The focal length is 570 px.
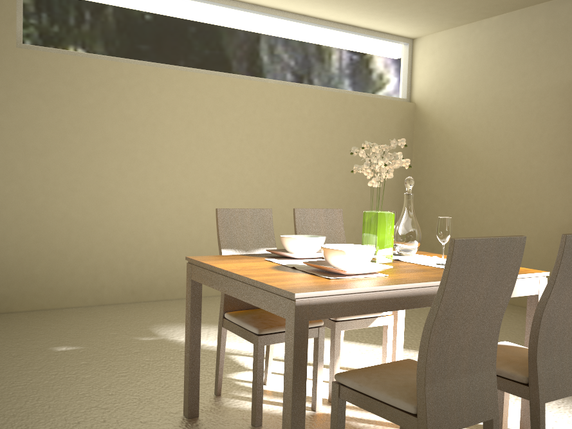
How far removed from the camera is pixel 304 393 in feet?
6.51

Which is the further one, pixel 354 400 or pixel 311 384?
pixel 311 384

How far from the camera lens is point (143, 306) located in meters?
5.21

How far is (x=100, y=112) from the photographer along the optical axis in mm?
5064

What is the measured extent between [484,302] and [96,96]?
4.17 m

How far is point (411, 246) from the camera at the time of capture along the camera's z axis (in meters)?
3.03

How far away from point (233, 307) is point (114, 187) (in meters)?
2.58

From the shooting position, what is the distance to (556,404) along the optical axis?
123 inches

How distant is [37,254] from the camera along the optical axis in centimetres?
487

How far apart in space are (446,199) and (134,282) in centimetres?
359

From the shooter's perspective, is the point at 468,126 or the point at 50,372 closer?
the point at 50,372

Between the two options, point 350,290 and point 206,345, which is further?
point 206,345

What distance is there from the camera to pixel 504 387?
2193 mm

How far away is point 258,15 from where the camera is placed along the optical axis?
19.5 feet

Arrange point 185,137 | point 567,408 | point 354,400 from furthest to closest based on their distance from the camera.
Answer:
point 185,137, point 567,408, point 354,400

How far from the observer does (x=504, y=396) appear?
2.60 meters

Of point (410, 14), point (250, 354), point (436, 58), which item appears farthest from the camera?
point (436, 58)

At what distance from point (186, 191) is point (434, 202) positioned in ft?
9.79

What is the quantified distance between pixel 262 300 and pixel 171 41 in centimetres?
402

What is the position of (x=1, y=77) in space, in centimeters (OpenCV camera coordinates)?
(-231, -111, 464)

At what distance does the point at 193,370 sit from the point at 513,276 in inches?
62.9

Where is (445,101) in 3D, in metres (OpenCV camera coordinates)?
(1.84, -1.31, 6.61)

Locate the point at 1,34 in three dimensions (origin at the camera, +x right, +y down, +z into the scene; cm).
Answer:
(-230, -146, 462)
